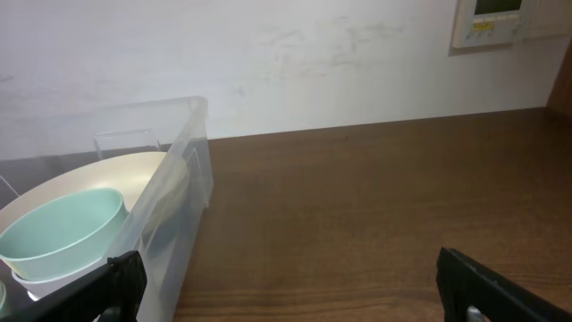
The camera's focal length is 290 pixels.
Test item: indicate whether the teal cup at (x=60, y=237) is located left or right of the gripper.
left
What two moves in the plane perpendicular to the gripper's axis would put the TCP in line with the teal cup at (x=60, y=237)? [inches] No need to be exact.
left: 7 inches, down: 3 inches
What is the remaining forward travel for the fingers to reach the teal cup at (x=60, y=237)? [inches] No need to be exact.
4 inches
